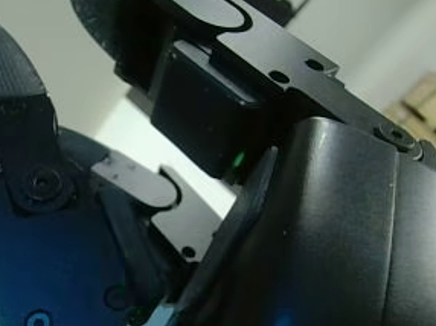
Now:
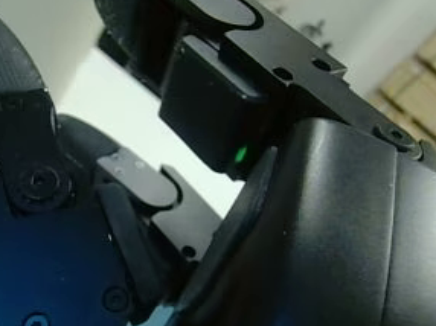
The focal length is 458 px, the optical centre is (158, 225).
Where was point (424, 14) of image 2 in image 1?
[411, 62]
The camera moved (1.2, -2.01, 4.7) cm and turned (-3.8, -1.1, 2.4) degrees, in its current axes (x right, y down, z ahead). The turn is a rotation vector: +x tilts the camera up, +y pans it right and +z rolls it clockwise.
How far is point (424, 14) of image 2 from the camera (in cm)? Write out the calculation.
Match in image 1: (411, 62)
Lens distortion: small
With the camera's turn undone = (411, 62) rotated by (3.8, 1.1, -2.4) degrees = (422, 14)
Shift in x = 422 - 424 = -2 px, too small to triangulate
Depth: about 294.0 cm
